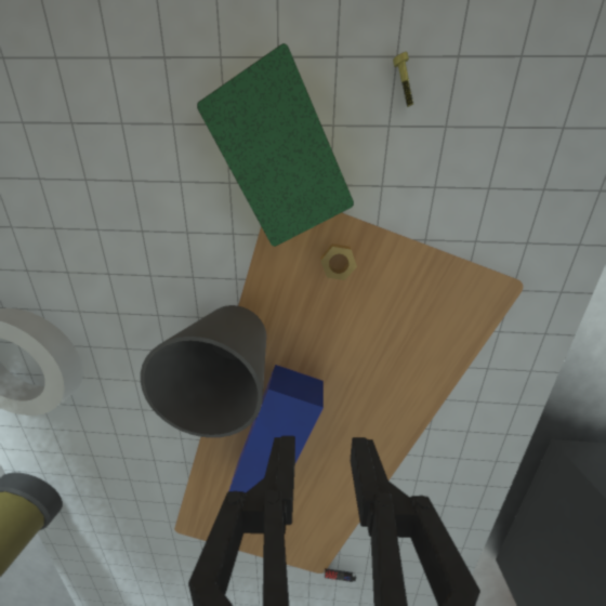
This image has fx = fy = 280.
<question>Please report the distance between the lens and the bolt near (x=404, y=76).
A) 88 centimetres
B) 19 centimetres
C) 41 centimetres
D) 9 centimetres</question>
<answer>B</answer>
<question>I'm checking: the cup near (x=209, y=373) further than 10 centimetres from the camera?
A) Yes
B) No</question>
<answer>A</answer>
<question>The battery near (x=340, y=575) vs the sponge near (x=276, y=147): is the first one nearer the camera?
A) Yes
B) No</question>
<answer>B</answer>
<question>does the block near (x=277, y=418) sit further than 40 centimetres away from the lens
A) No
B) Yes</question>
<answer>A</answer>
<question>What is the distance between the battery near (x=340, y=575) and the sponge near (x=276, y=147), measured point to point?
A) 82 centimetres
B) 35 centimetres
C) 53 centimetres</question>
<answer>C</answer>
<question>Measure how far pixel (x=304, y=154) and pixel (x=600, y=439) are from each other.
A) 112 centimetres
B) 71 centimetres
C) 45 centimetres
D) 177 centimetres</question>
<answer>D</answer>
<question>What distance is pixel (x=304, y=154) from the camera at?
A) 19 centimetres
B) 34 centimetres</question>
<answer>A</answer>
